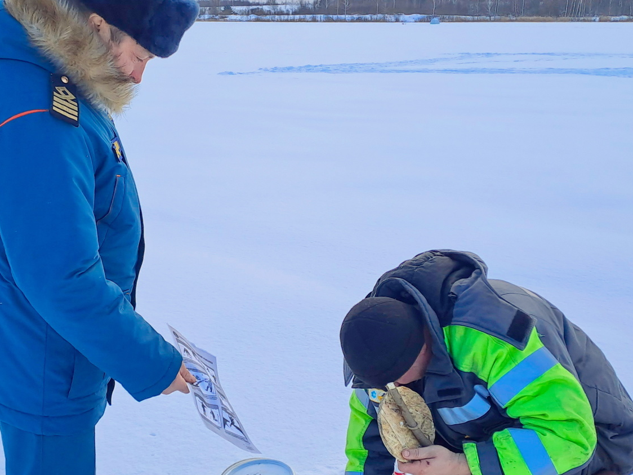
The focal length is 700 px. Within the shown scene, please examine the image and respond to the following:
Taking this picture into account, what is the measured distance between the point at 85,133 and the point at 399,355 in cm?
78

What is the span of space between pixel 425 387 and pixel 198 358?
0.55 meters

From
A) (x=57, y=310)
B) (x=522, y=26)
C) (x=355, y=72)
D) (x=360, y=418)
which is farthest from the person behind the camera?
(x=522, y=26)

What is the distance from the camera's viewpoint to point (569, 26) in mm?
27032

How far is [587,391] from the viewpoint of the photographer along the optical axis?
1.72 meters

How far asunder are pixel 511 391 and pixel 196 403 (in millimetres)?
702

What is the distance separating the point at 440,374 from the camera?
5.32 ft

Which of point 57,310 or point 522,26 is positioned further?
point 522,26

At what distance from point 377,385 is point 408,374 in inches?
4.2

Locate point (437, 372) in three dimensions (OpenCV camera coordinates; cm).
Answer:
(28, 31, 162)

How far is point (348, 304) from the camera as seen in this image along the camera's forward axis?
3769 millimetres

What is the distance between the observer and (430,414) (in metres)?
1.73

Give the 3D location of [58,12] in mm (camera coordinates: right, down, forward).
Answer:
(-479, -413, 1312)

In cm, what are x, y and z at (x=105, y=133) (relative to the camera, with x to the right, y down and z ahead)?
(-42, -21, 140)

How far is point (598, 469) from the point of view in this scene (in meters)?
1.78

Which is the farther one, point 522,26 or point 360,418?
point 522,26

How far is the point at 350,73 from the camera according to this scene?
14.2 m

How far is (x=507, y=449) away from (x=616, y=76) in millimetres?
11962

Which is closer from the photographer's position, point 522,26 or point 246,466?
point 246,466

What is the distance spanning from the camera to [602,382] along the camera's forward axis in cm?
176

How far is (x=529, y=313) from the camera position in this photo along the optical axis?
165 centimetres

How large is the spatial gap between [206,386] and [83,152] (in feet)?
1.97

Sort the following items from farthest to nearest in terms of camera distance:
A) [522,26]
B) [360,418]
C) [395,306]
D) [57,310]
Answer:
[522,26], [360,418], [395,306], [57,310]
